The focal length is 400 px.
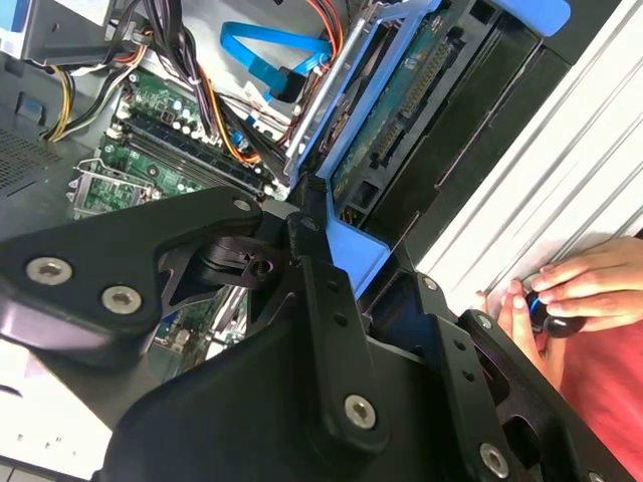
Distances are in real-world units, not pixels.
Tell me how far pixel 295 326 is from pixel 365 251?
0.060 metres

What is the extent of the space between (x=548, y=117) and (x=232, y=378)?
0.422m

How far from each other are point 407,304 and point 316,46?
20.4 cm

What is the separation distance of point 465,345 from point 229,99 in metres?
0.287

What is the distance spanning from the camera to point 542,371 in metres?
0.468

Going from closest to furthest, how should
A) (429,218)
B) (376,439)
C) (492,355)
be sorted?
1. (376,439)
2. (492,355)
3. (429,218)

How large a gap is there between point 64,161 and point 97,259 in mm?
341

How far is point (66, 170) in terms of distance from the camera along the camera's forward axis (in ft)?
1.143

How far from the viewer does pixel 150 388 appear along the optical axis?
0.067 metres

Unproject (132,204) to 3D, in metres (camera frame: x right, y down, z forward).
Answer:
(-0.187, -0.034, 0.395)

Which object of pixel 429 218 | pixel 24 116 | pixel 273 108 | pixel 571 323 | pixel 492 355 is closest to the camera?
pixel 492 355

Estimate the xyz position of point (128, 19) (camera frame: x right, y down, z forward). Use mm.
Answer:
(-132, -151, 271)

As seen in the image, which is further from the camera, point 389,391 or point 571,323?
point 571,323

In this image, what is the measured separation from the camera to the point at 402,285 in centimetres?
13.1

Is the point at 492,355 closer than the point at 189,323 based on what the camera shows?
Yes

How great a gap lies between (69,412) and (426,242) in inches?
8.42

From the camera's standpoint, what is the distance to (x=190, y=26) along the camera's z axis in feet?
1.140

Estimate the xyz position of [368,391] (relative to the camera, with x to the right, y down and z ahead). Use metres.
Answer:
(0.008, 0.027, 0.070)

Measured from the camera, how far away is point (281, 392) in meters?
0.071

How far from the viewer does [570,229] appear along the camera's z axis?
0.442 metres

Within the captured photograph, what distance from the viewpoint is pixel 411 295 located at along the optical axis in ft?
0.400

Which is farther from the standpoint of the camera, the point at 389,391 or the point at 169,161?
the point at 169,161

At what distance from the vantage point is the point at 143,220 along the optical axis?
8.7 cm
